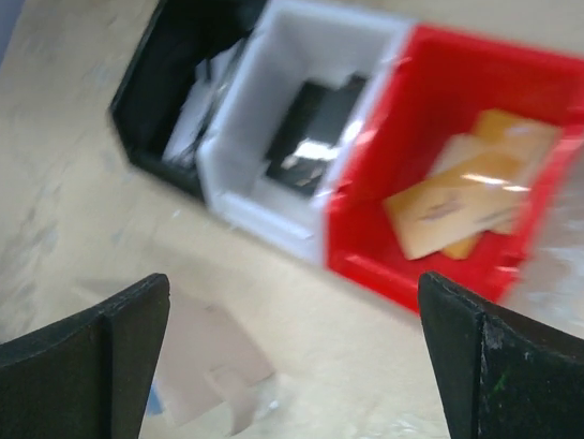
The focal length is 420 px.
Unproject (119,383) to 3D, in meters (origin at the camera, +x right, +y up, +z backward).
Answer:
(-0.044, -0.042, -0.106)

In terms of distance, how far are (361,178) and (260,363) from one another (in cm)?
18.7

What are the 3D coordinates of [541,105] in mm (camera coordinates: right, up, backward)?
(172, 78, -289)

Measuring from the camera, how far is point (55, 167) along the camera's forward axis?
532 mm

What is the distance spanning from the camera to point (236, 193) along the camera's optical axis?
0.376 meters

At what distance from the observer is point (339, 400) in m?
0.332

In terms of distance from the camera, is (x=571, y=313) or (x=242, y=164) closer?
(x=571, y=313)

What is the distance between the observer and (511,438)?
0.084m

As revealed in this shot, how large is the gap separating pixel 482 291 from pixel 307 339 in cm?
14.5

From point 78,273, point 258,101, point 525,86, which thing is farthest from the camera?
point 78,273

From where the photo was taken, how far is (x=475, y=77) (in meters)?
0.292

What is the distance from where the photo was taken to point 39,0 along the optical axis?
61.7 centimetres

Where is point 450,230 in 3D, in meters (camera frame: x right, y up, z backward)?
(0.120, -0.008, -0.316)

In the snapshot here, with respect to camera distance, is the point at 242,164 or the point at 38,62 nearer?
the point at 242,164

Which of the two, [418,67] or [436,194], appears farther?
[436,194]

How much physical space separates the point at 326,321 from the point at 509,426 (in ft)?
0.881

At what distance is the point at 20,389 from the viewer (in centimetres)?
6.9

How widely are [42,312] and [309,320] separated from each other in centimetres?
34.2

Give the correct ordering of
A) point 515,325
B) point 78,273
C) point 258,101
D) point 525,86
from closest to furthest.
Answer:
point 515,325 < point 525,86 < point 258,101 < point 78,273

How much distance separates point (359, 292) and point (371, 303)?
0.013 metres

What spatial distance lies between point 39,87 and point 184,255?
1.176 feet

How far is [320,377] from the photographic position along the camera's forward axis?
1.122 ft

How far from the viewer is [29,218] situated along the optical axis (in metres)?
0.536
